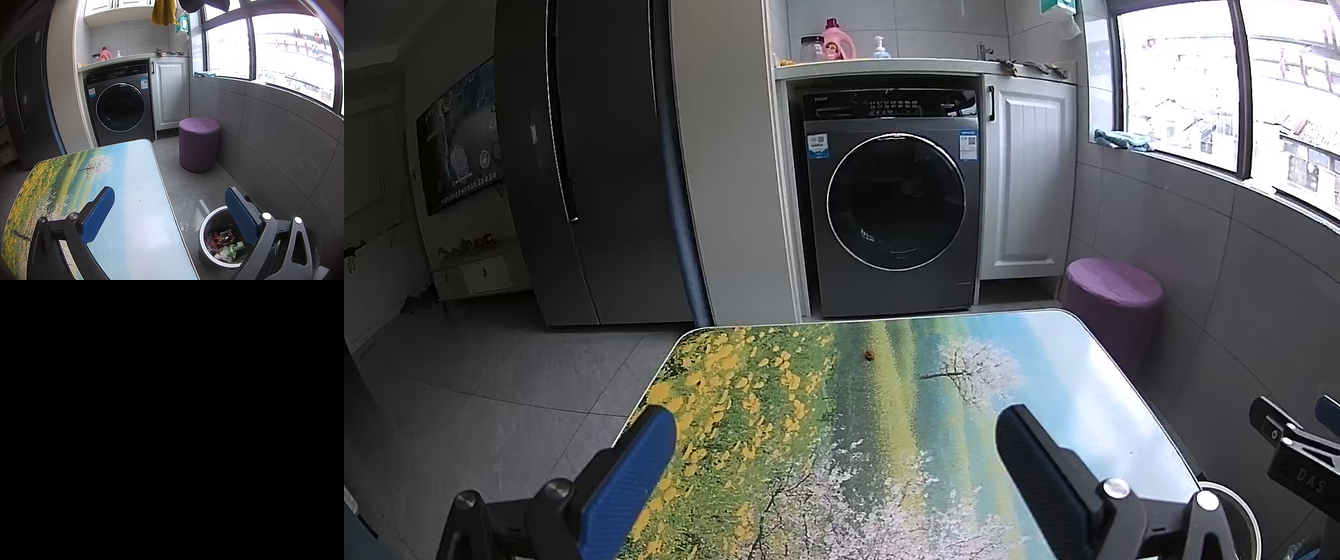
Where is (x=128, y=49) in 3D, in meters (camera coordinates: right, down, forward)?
(-0.560, -1.356, 1.347)

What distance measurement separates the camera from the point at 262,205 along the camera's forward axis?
0.629 m

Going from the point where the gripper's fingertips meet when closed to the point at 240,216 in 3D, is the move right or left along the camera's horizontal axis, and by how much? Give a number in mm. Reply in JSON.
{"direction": "right", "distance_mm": 48}

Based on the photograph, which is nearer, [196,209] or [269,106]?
[269,106]

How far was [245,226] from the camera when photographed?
0.066 meters

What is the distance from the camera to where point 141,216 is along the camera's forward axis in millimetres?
230

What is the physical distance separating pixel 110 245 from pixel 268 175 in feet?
2.550

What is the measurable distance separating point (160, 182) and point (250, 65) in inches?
35.75

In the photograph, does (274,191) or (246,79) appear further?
(246,79)

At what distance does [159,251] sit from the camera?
16.9 cm

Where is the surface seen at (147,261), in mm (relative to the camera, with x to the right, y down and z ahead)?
(-35, 175, 152)

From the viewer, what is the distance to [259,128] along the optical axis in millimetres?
608

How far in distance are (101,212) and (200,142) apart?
82.0cm

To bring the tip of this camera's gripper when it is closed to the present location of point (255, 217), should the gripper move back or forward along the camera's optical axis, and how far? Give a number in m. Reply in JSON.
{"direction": "back", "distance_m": 0.068}

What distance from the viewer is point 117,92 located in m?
1.065

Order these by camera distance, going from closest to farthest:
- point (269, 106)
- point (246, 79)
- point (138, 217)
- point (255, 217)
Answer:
point (255, 217) → point (138, 217) → point (269, 106) → point (246, 79)

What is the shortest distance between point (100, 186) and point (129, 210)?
118 millimetres

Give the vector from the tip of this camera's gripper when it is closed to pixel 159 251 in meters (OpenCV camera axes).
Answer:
(-0.019, 0.127, 0.040)

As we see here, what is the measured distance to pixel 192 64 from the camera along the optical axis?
1103 millimetres

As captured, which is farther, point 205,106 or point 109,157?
point 205,106

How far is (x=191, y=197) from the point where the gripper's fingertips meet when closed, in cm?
73.8

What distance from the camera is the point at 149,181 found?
0.313 metres

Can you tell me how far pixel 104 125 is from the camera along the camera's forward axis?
1175 millimetres

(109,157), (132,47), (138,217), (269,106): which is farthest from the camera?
(132,47)

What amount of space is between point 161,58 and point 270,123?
1.091 m

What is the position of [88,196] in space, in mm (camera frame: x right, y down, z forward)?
(-200, 113, 266)

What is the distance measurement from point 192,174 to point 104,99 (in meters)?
1.016
